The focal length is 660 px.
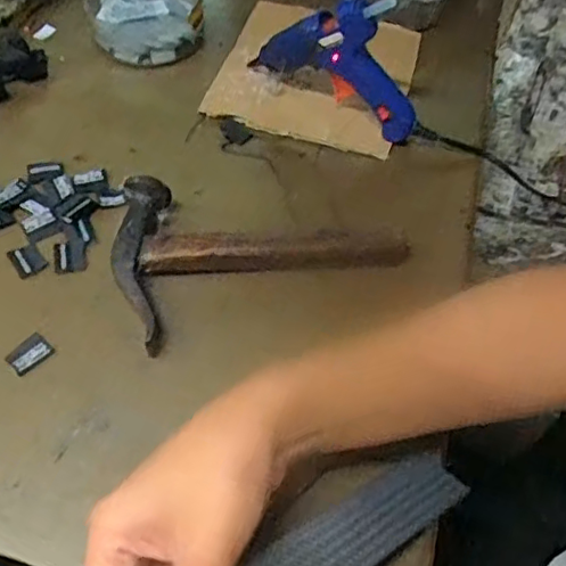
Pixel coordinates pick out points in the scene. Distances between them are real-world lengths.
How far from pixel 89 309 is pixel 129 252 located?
4.4cm

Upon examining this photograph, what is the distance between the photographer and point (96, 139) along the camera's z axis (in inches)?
19.50

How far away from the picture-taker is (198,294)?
1.380 feet

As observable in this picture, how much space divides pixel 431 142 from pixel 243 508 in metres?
0.33

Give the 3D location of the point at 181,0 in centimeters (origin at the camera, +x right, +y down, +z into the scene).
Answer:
(-8.9, -24.9, 57.4)

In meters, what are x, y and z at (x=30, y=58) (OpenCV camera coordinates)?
(-0.207, -0.183, 0.534)

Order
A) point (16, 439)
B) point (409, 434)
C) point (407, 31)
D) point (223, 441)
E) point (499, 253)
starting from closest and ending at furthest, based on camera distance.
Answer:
point (223, 441)
point (409, 434)
point (16, 439)
point (407, 31)
point (499, 253)

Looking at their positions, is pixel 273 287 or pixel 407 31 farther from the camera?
pixel 407 31

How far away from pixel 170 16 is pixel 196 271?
263mm

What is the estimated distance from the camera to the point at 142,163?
49.3 centimetres

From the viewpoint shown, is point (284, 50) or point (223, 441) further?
point (284, 50)

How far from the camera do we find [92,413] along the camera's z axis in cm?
37.7

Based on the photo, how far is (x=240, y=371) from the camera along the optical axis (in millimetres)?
412

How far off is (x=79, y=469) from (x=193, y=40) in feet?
1.22

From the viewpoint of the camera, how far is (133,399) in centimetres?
38.7

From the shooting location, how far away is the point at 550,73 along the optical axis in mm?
520

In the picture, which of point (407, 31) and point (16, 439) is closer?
point (16, 439)

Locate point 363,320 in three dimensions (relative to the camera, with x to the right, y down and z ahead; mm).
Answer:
(53, 24, 434)

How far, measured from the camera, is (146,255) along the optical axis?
1.366ft

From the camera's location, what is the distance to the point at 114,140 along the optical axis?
1.634 ft

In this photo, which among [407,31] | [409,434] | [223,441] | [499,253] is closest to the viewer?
[223,441]

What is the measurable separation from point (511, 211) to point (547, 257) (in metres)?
0.06

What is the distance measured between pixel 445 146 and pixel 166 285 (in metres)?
0.24
